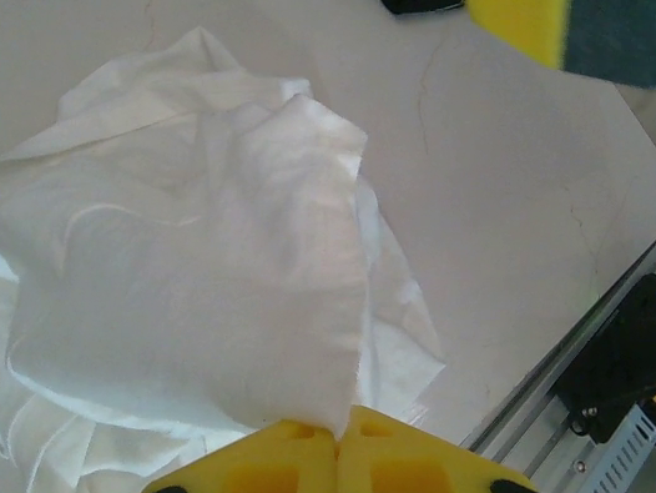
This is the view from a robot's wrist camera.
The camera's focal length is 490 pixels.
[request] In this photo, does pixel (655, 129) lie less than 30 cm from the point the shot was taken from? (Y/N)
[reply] N
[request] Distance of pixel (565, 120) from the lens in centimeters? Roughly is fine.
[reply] 55 cm
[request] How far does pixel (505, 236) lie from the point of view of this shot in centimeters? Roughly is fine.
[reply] 47 cm
